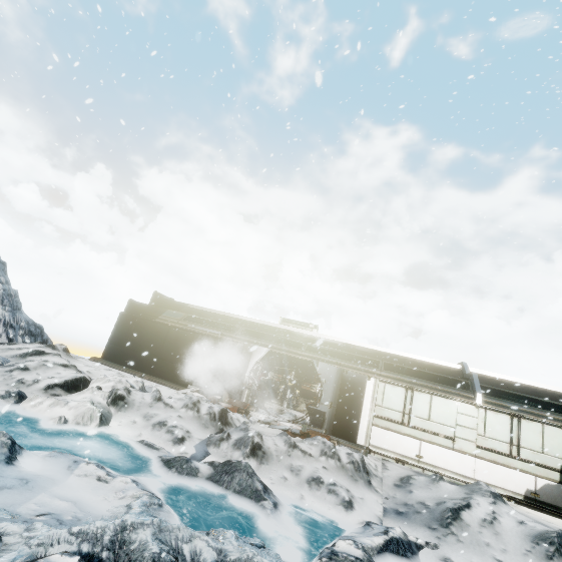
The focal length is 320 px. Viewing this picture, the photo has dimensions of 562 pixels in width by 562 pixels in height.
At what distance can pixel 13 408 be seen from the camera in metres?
8.84

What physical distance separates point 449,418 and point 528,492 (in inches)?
119

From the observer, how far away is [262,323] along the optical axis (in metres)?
19.3

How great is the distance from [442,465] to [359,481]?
454 cm

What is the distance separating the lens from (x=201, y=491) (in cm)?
741

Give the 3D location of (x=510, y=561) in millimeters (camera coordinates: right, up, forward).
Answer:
(5030, -6203, 7510)

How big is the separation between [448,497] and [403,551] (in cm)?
354

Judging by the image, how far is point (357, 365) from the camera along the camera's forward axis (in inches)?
585

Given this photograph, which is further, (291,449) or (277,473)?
(291,449)

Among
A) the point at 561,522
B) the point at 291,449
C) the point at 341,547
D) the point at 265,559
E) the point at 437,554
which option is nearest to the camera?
the point at 265,559

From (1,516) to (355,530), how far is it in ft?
22.7

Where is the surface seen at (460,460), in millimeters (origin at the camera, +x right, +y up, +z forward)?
(6536, -6612, 12294)

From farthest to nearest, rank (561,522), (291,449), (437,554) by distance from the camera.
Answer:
(561,522) > (291,449) > (437,554)

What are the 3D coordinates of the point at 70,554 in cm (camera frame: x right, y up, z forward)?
(-225, -293, 342)

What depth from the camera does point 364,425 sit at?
1355 cm

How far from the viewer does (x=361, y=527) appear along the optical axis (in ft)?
25.6

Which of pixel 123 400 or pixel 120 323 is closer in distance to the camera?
pixel 123 400

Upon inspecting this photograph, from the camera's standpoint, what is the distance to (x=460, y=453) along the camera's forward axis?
12.4 m

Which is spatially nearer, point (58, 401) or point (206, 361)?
point (58, 401)

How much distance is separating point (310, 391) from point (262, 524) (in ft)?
53.3

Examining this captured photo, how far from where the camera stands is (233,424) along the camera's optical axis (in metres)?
11.9

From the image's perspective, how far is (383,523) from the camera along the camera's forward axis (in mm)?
8291

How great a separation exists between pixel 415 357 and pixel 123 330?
15760 millimetres
